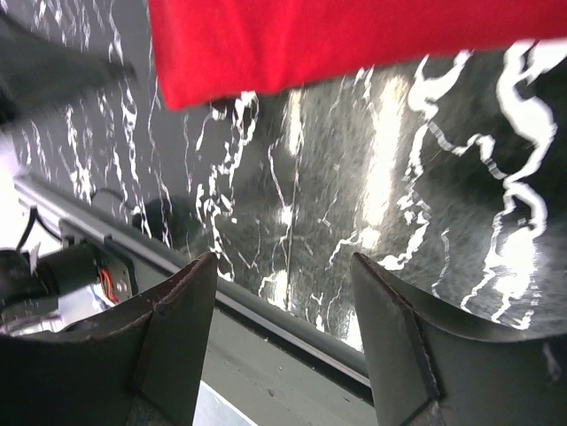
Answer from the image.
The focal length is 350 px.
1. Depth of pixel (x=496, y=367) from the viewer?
4.9 centimetres
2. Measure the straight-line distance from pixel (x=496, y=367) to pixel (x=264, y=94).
21.7 centimetres
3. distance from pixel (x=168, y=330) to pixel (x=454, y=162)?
15.4 centimetres
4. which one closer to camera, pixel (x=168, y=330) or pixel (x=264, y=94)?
Pixel (x=168, y=330)
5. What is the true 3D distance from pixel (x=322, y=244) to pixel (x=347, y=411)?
14.2 centimetres
